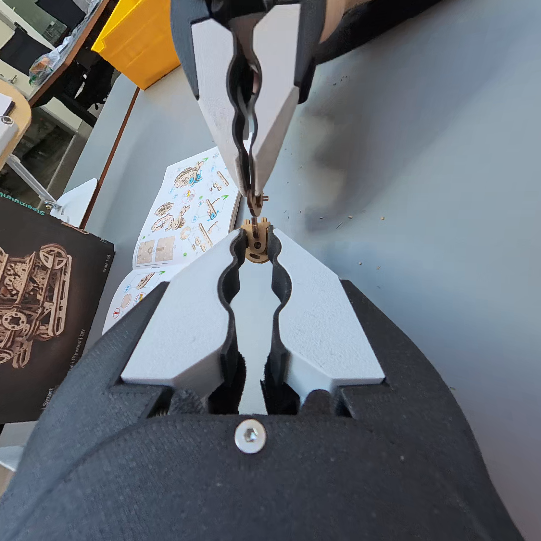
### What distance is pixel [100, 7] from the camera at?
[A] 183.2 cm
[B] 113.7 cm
A

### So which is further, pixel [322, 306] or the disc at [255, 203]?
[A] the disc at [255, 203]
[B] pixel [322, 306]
A

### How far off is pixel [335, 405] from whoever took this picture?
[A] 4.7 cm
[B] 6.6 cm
B

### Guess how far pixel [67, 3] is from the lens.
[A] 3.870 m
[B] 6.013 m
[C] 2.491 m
C

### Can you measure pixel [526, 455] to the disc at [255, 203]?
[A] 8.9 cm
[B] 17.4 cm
B

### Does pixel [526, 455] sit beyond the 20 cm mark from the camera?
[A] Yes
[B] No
B

